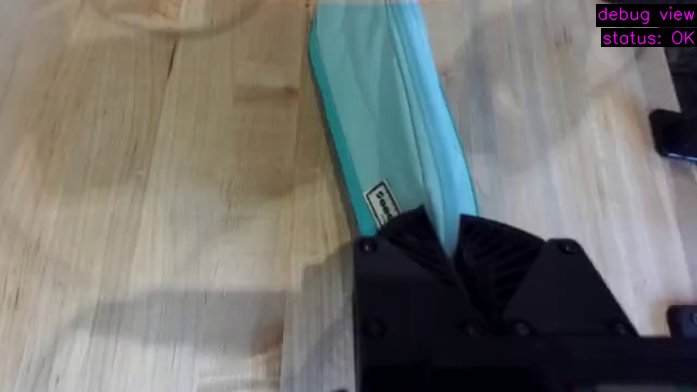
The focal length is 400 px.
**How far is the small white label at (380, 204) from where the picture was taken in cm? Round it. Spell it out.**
Twenty-one centimetres

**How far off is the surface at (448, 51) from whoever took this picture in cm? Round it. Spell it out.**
Thirty-four centimetres

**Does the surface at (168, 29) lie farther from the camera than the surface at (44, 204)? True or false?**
True

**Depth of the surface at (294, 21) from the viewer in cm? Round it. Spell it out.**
Thirty-two centimetres

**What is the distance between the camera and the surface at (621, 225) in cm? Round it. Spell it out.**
Thirty-two centimetres

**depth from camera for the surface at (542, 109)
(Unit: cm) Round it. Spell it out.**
Thirty-four centimetres

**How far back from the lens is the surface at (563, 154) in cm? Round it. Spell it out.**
Thirty-three centimetres

